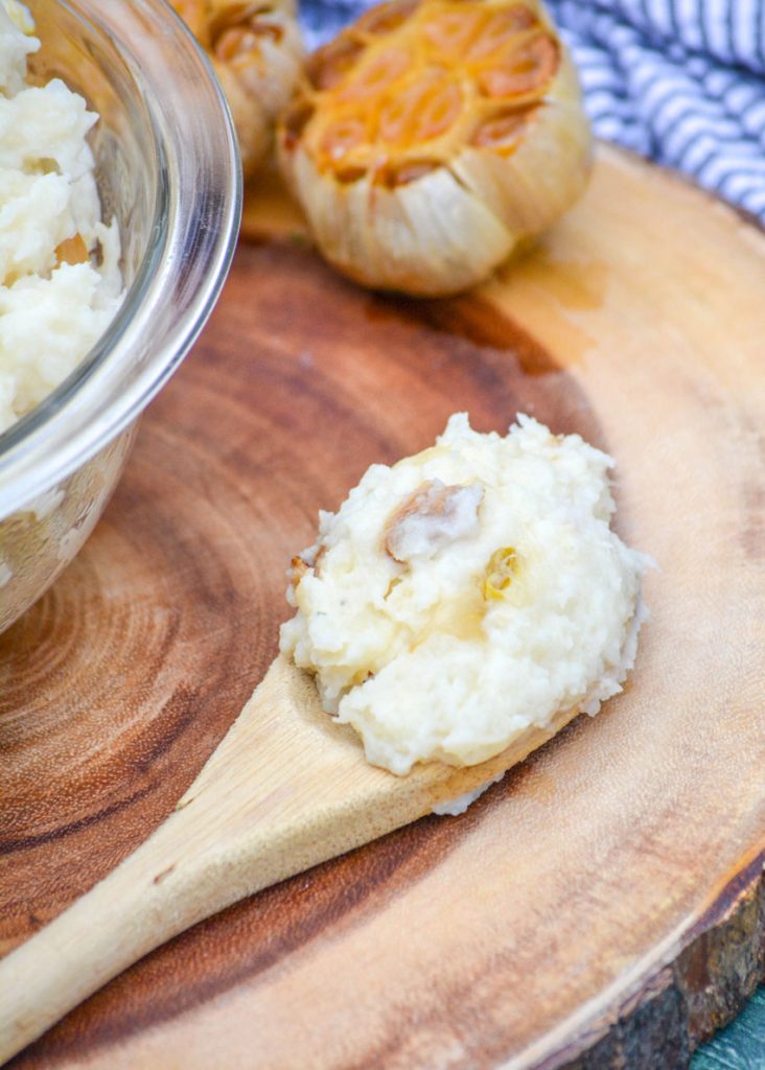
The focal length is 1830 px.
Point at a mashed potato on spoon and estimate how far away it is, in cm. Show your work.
Location: (467, 597)
Edges: (323, 703), (609, 491)
Span in pixels = √((609 − 323)² + (703 − 491)²) = 356 px
Physical span ≈ 6.0 cm
Depth = focal length × physical span ÷ span in pixels = 1830 × 6.0 ÷ 356 = 30.8 cm
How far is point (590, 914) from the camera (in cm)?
29.0
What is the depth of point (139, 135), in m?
0.336
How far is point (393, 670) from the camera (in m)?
0.303
